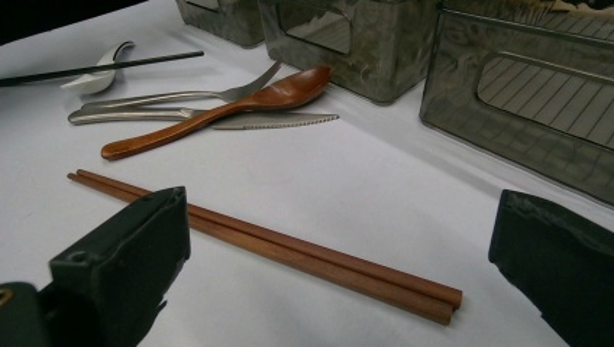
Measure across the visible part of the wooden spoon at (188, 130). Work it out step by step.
True size ≈ 17.6 cm
Edge pixels: (110, 160), (329, 77)
Size in the image = √((329 - 110)² + (160 - 77)²) = 234 px
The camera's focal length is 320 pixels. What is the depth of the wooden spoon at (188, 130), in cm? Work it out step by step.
Depth = focal length × true size / size in the image = 320 × 17.6 / 234 = 24.1 cm
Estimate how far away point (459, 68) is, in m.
0.18
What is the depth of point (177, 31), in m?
0.40
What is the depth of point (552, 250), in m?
0.07
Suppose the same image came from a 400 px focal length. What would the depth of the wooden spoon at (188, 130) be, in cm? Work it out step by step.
Depth = focal length × true size / size in the image = 400 × 17.6 / 234 = 30.1 cm
